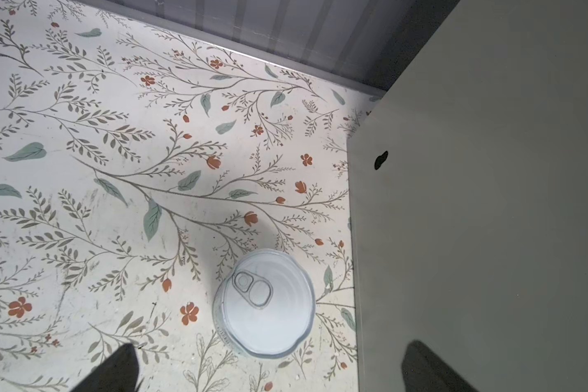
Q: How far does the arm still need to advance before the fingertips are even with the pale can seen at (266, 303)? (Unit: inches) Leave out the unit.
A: 3.7
